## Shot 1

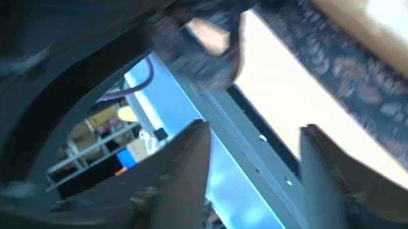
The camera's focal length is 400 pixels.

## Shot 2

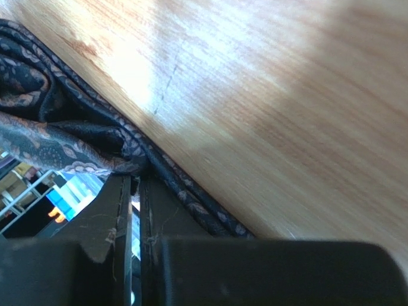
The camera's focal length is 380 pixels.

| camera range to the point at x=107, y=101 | 136 mm |
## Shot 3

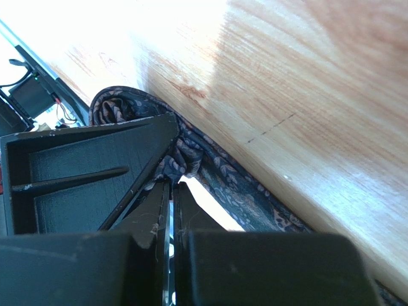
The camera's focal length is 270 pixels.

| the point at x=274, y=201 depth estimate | 123 mm |
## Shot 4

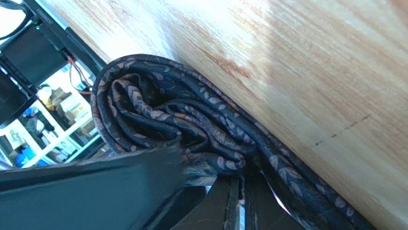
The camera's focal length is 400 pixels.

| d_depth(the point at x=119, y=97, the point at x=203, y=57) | 27 mm |
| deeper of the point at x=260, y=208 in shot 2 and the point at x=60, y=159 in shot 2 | The point at x=60, y=159 in shot 2 |
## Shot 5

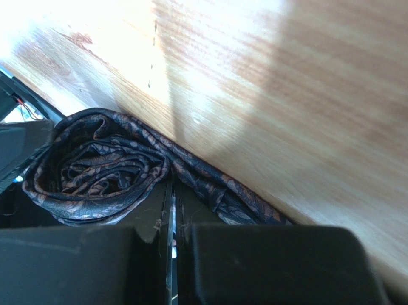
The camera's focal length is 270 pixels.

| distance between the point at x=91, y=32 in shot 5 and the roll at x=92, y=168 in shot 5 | 67 mm |
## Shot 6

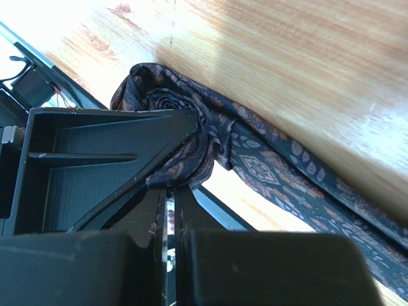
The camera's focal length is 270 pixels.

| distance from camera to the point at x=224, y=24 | 86 mm |
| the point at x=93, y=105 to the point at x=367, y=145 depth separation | 328 mm |
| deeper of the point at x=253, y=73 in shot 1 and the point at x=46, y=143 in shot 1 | The point at x=253, y=73 in shot 1 |
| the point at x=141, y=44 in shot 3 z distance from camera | 118 mm |
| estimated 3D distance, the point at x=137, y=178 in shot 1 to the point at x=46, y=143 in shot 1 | 125 mm |
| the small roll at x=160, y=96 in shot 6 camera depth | 142 mm |
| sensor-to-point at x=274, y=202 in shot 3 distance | 123 mm |
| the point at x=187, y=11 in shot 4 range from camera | 108 mm |
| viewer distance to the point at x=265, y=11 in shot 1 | 208 mm |
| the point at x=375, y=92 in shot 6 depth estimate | 70 mm |
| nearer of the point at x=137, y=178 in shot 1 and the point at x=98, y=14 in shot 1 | The point at x=137, y=178 in shot 1 |
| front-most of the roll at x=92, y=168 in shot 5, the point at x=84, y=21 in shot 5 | The point at x=84, y=21 in shot 5 |
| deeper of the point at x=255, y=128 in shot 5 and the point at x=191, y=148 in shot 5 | The point at x=191, y=148 in shot 5 |
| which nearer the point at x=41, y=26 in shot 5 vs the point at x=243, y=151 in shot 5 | The point at x=243, y=151 in shot 5 |
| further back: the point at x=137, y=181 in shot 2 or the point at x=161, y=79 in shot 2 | The point at x=137, y=181 in shot 2 |
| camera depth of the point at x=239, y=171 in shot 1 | 468 mm |
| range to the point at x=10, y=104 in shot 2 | 146 mm |
